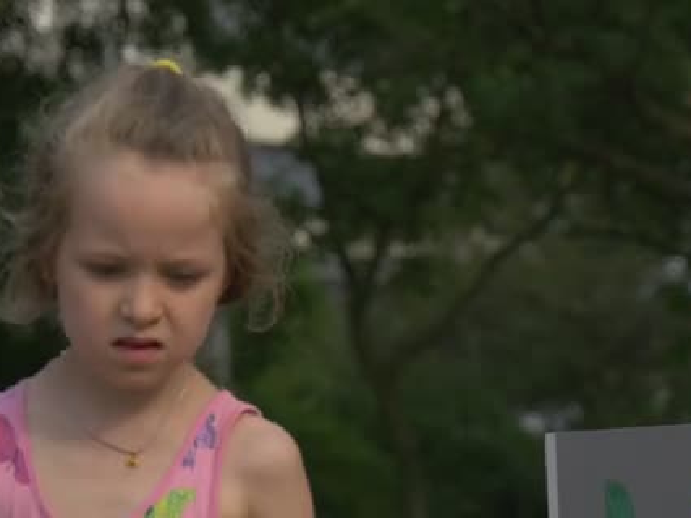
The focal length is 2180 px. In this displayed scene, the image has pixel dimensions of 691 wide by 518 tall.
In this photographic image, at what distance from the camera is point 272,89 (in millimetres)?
12906

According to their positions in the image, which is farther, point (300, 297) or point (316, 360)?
point (316, 360)

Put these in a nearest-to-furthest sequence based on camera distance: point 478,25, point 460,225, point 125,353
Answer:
point 125,353 < point 478,25 < point 460,225

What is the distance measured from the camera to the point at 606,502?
7.81 ft

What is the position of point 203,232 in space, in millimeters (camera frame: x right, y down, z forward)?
(-178, -33, 2734)

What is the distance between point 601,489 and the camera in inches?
94.0

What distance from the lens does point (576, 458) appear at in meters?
2.42

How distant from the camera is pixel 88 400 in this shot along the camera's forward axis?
2.80 meters

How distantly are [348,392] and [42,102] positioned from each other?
16114mm

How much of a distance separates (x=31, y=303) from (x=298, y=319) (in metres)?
10.5

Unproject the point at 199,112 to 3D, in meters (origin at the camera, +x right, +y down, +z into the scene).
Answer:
(-0.19, -0.19, 2.85)

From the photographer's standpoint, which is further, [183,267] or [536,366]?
[536,366]

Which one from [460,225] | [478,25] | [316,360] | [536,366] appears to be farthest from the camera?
[536,366]

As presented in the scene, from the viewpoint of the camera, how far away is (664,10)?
11.6 metres

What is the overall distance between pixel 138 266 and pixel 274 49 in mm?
9986

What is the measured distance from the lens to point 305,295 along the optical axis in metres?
13.7

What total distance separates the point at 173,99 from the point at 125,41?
33.7 ft

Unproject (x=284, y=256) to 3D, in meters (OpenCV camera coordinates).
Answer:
(-0.08, 0.00, 2.99)

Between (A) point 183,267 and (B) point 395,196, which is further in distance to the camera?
(B) point 395,196

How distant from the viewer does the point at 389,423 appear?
13880 millimetres

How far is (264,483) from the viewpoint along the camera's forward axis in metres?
2.75

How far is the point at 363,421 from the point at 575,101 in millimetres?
6847

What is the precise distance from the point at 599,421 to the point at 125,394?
897 inches
